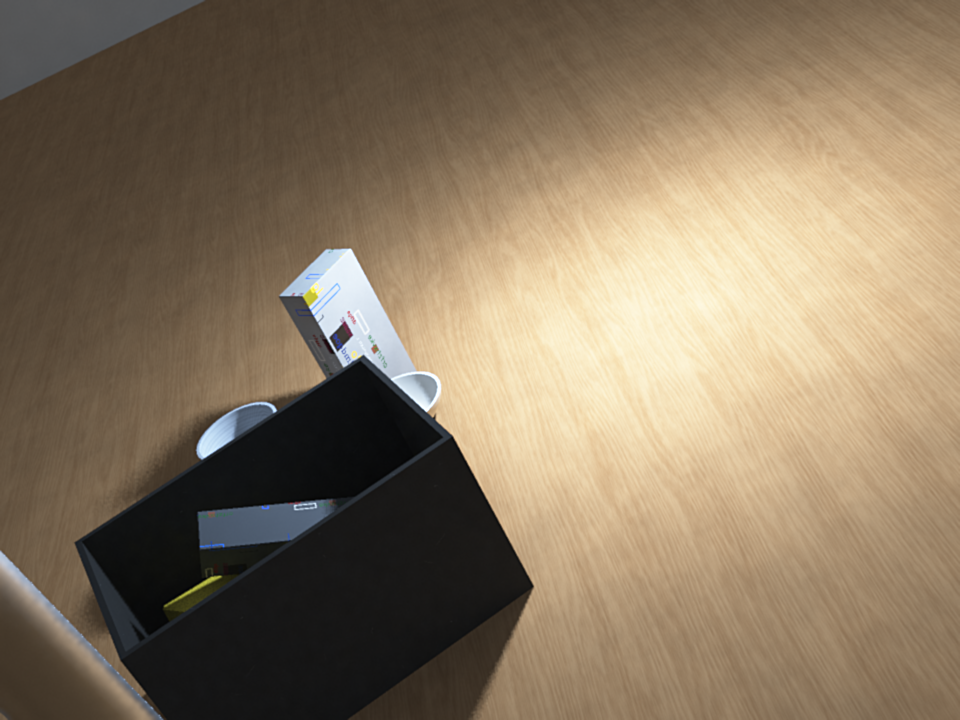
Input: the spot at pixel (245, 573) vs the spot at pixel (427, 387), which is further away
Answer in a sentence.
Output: Of the two, the spot at pixel (245, 573) and the spot at pixel (427, 387), the farther is the spot at pixel (427, 387).
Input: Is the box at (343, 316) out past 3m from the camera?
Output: no
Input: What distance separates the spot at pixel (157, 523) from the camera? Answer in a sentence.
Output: As far as I can tell, the spot at pixel (157, 523) is 1.19m from the camera.
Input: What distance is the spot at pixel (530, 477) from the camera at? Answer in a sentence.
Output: The range from the camera to the spot at pixel (530, 477) is 1.27m.
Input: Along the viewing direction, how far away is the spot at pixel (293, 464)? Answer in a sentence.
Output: The spot at pixel (293, 464) has a depth from the camera of 1.23m.
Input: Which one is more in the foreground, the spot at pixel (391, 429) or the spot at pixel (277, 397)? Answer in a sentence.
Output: Comparing the spot at pixel (391, 429) with the spot at pixel (277, 397), the nearer to the camera is the spot at pixel (391, 429).
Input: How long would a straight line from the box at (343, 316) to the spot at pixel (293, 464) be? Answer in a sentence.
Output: Between the box at (343, 316) and the spot at pixel (293, 464), the distance is 0.25m.
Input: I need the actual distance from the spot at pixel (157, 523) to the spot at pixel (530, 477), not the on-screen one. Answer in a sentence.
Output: The estimated distance from the spot at pixel (530, 477) to the spot at pixel (157, 523) is 0.34m.
